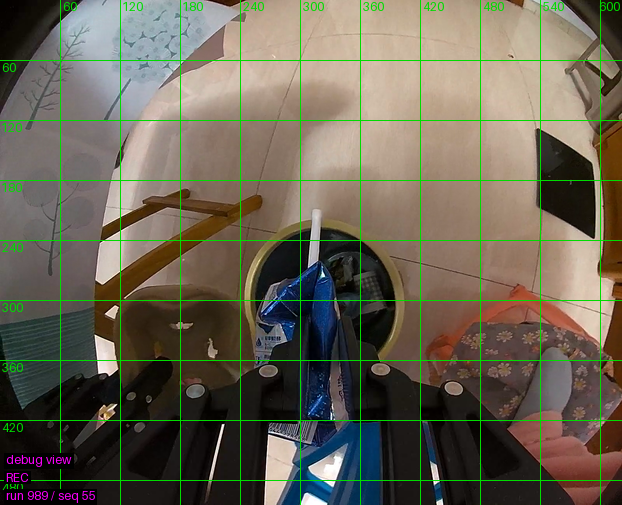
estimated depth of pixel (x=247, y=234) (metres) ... 0.753
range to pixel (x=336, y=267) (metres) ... 0.581
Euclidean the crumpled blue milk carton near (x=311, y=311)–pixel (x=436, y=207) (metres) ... 0.581
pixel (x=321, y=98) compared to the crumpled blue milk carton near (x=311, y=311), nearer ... crumpled blue milk carton near (x=311, y=311)
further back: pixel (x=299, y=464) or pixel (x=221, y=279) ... pixel (x=221, y=279)
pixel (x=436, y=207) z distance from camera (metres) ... 0.574
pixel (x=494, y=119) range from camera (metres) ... 0.492
